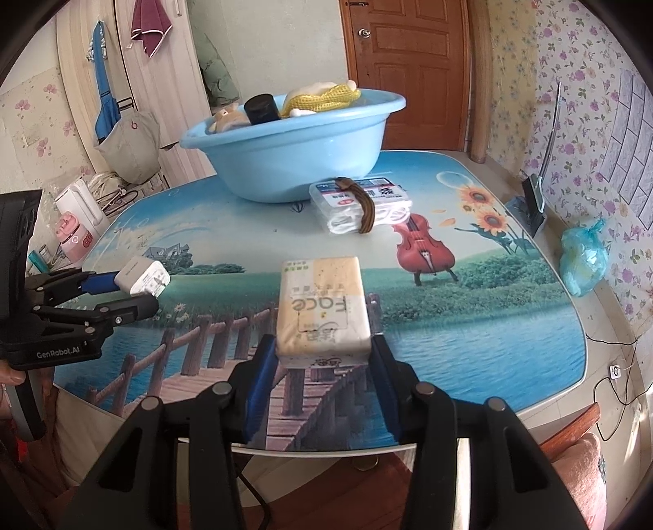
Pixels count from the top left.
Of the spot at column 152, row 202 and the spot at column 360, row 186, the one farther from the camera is the spot at column 152, row 202.
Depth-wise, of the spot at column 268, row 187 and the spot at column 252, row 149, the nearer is the spot at column 252, row 149.
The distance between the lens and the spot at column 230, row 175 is 21.7 centimeters.
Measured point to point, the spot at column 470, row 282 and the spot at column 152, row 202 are 45.0 centimeters apart.
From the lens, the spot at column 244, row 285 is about 17.8 centimeters away.
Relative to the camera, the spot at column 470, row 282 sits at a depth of 15.5 centimeters.
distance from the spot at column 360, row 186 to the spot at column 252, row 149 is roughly 9.5 centimeters
